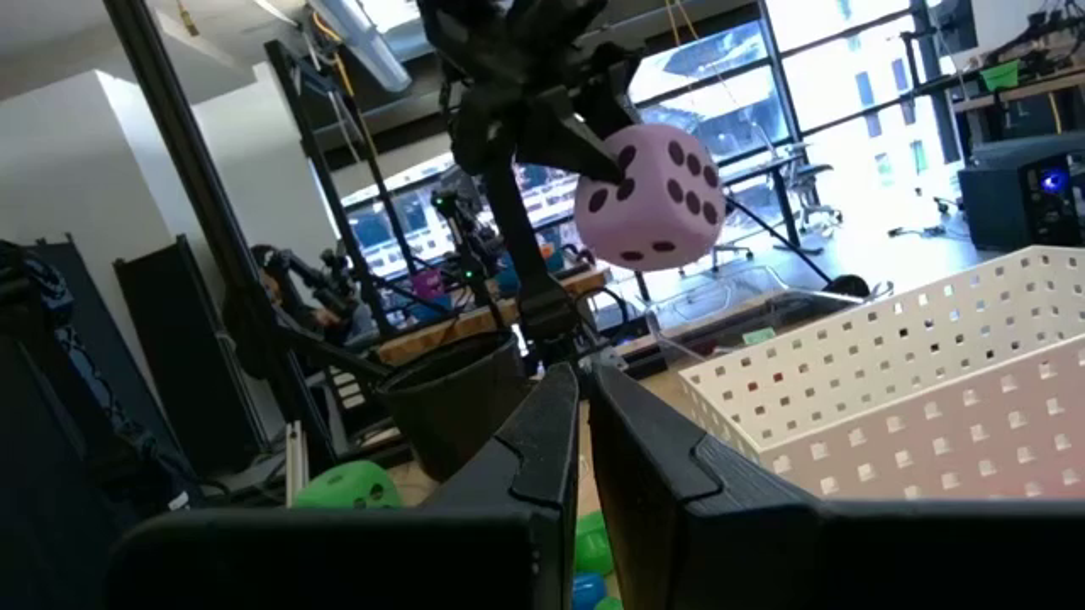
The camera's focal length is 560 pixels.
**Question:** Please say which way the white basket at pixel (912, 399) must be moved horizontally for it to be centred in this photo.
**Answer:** Left.

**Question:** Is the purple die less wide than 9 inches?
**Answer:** Yep.

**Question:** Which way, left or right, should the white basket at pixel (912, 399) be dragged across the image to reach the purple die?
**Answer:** Left.

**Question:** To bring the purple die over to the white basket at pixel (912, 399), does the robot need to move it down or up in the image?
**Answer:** Down.

